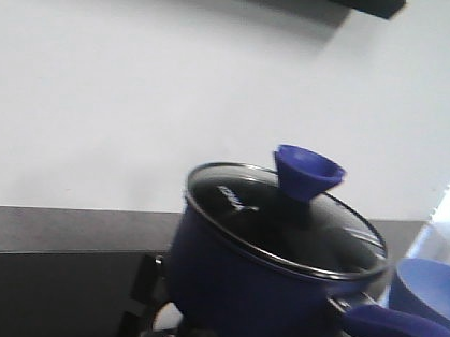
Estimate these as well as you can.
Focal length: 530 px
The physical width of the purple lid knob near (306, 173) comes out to 4.4 centimeters.
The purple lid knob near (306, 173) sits 37.0 centimeters from the camera.
